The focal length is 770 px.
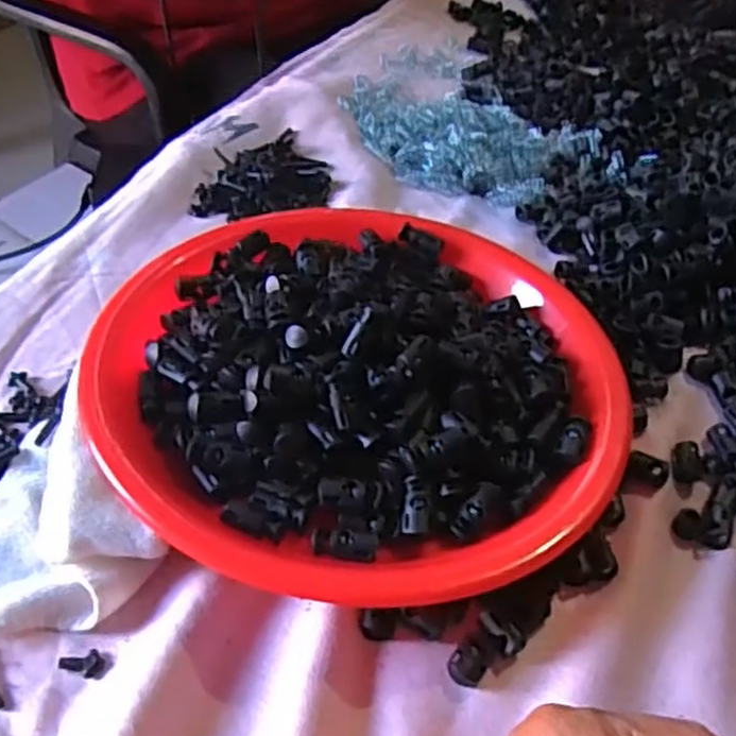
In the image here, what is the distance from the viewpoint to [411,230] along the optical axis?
1.501 ft

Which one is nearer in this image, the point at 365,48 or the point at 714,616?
the point at 714,616

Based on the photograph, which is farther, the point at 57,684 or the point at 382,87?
the point at 382,87

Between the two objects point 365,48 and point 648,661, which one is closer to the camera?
point 648,661

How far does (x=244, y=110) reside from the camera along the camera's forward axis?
1.823 ft

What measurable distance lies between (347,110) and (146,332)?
10.42 inches

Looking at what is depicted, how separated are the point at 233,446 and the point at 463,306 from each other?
15.5cm

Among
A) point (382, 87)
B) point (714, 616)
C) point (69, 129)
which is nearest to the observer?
point (714, 616)

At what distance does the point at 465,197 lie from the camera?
52.2cm

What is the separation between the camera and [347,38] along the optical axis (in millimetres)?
660

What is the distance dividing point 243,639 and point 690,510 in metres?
0.217

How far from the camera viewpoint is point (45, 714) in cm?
29.1

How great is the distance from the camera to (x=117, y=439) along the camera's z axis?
0.337 meters

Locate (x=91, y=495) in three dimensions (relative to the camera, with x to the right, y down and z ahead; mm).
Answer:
(-111, 51, 309)

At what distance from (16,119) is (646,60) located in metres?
1.120

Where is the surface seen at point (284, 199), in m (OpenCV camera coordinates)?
(-0.055, -0.110, 0.498)

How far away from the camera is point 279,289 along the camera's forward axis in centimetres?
38.9

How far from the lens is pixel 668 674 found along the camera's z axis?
317 millimetres

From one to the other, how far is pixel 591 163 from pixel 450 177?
0.346 feet

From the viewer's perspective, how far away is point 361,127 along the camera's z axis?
55.2 cm

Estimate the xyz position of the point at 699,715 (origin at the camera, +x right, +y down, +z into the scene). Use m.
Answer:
(0.132, 0.138, 0.305)

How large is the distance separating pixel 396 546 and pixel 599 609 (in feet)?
0.305

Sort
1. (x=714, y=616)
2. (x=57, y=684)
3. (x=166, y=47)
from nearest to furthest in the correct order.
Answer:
(x=57, y=684), (x=714, y=616), (x=166, y=47)
